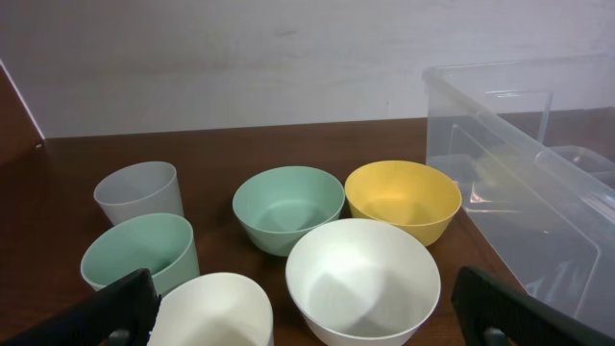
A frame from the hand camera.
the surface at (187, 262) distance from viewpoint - 9.1 inches
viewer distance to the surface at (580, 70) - 16.1 inches
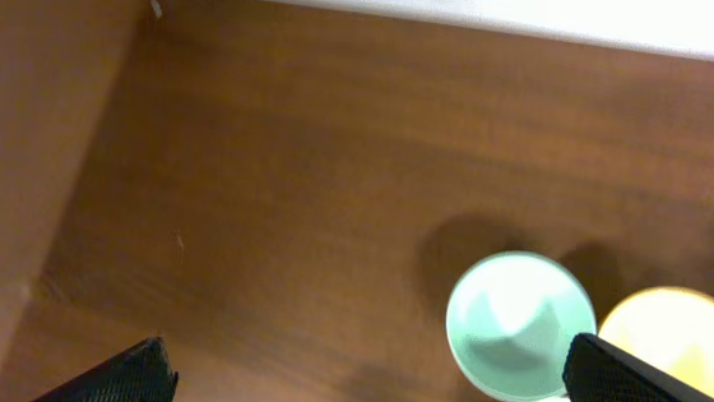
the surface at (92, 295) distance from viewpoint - 19.2 inches
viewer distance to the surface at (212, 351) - 17.4 inches
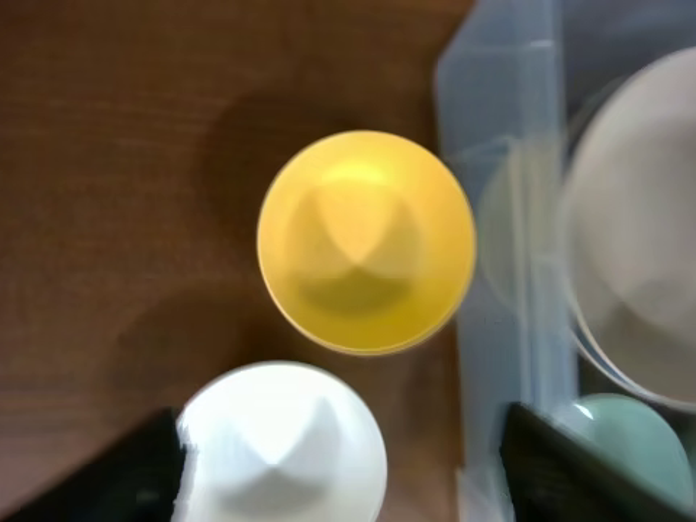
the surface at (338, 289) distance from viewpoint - 11.5 inches
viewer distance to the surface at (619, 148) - 11.2 inches
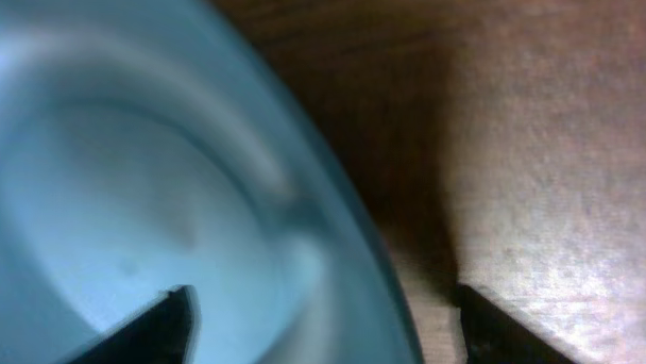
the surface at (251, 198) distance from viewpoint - 4.0 inches
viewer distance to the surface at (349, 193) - 3.9 inches
